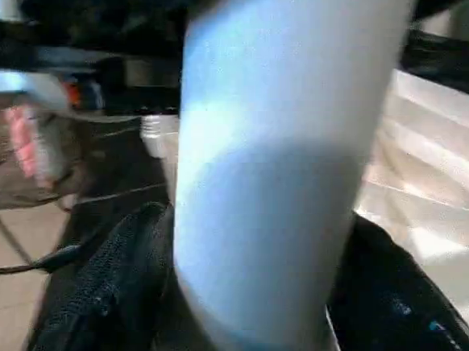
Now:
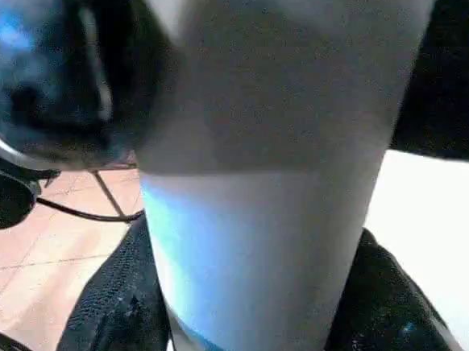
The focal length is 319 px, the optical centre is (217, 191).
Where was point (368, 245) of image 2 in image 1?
on the gripper
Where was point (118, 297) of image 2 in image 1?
on the gripper
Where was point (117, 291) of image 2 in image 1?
on the gripper
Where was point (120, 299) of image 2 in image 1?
on the gripper
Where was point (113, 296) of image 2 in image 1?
on the gripper
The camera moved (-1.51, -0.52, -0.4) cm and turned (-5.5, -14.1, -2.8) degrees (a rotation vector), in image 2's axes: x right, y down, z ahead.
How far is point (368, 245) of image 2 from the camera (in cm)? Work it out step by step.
In image 1: it moves with the camera, so can't triangulate
Estimated depth ≈ 7.7 cm
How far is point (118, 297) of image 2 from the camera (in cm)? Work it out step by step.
In image 1: it moves with the camera, so can't triangulate
Estimated depth ≈ 6.1 cm
